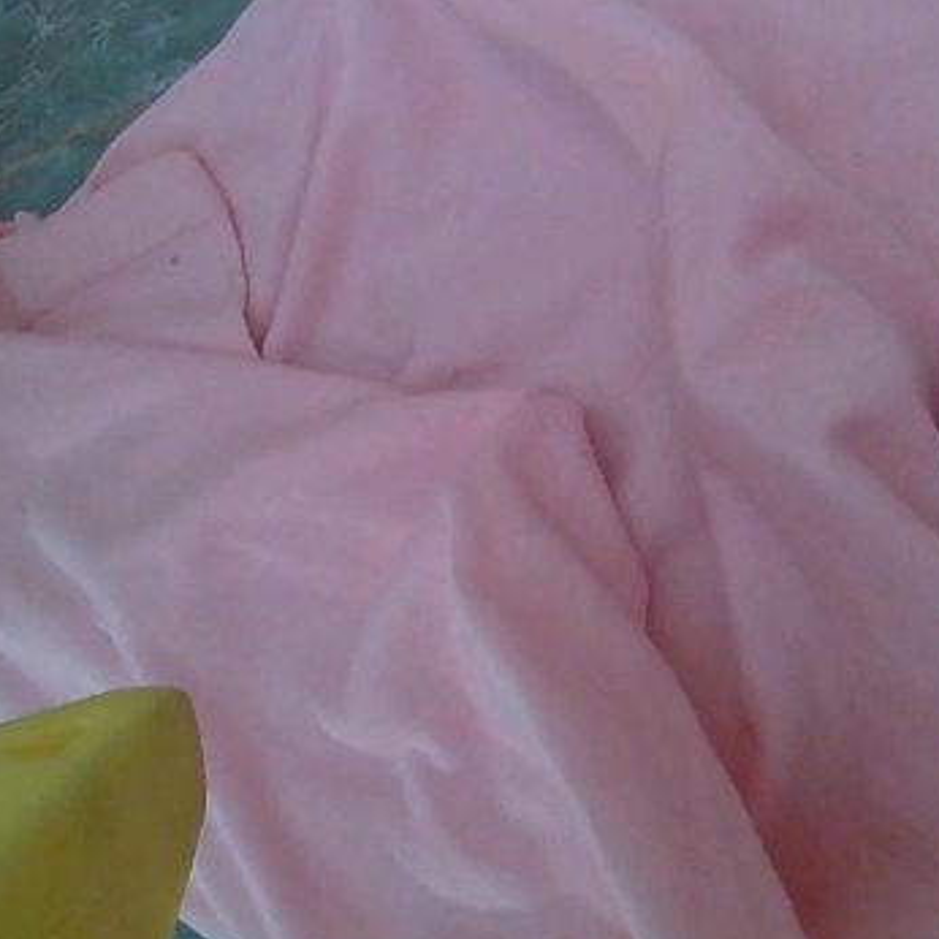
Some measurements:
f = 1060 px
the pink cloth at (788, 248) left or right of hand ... right
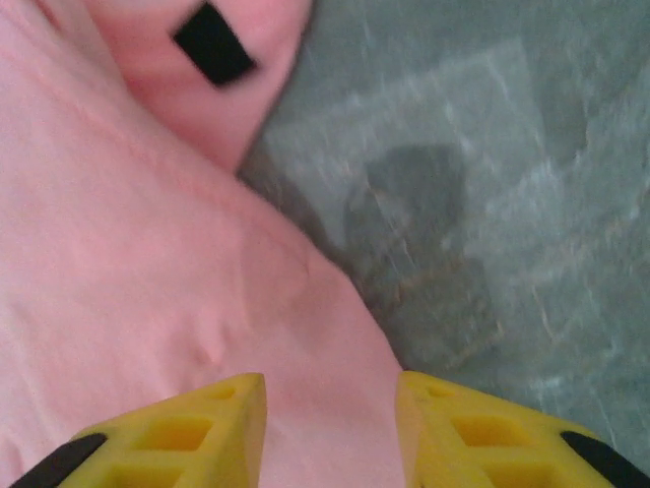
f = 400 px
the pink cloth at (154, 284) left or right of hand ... left
